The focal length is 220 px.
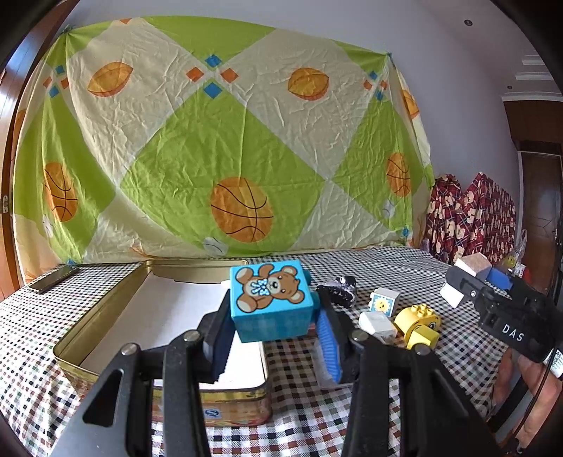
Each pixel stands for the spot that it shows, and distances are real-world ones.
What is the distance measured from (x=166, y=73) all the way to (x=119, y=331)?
1.858 ft

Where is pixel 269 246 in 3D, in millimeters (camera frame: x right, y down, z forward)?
(-14, 15, 556)

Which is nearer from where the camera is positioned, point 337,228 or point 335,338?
point 335,338

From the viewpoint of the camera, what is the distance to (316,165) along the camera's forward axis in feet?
1.79

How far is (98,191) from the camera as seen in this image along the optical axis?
39.1cm

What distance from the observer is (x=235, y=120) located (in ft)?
1.50

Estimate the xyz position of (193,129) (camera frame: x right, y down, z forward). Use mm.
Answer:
(-192, -260, 429)

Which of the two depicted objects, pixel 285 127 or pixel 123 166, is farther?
pixel 285 127

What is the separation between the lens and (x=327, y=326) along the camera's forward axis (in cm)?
8.8

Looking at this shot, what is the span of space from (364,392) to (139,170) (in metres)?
0.54

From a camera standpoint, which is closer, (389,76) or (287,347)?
(287,347)

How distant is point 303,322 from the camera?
0.10 metres

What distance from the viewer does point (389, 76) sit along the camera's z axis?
569 mm

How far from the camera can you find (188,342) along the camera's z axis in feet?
0.23

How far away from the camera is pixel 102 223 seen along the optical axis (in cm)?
41.1

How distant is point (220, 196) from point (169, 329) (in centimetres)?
33.3

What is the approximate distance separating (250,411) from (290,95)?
0.63 meters

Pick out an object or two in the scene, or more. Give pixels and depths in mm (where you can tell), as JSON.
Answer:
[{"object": "white block", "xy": [376, 323], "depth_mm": 233}, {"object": "yellow duck block", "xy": [419, 323], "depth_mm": 203}, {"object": "open gold tin", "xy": [105, 316], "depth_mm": 196}, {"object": "box", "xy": [472, 265]}, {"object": "phone", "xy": [53, 277]}]
